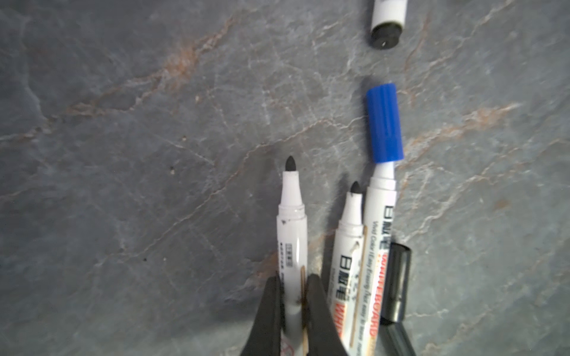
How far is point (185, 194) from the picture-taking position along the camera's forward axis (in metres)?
0.096

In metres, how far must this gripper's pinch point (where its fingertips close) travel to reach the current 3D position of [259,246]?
0.024

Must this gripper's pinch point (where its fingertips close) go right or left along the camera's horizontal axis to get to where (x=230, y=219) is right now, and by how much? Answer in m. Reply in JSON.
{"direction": "left", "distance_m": 0.028}

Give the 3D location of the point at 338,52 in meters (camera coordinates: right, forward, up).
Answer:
(0.025, 0.101, 0.057)

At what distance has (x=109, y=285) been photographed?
94mm

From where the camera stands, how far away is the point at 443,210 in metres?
0.115

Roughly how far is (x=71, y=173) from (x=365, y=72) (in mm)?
145

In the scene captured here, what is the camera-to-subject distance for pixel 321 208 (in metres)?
0.105

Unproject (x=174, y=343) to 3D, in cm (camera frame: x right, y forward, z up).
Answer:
(-5.7, 10.0, -7.9)

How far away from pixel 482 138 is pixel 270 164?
0.122 meters

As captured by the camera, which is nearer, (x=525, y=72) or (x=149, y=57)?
(x=149, y=57)

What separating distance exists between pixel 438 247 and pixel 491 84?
0.091 m

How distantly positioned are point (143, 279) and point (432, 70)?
0.583ft

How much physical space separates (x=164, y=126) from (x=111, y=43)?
1.53 inches

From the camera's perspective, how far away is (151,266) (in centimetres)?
9.6

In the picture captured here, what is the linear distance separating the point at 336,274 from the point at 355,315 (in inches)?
0.94

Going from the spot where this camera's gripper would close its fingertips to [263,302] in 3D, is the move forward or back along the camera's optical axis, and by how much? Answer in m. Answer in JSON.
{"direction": "back", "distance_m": 0.019}

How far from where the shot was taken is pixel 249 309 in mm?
104

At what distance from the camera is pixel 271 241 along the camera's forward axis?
10.3cm

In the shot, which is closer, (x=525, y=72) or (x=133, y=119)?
(x=133, y=119)

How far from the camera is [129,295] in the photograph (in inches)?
3.77

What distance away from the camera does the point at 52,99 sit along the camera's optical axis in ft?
0.283

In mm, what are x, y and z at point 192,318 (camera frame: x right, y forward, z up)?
(-48, 100, -67)

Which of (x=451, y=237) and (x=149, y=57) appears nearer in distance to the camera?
(x=149, y=57)

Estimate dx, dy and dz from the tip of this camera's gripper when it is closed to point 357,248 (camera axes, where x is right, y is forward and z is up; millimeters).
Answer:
(34, 2, 18)
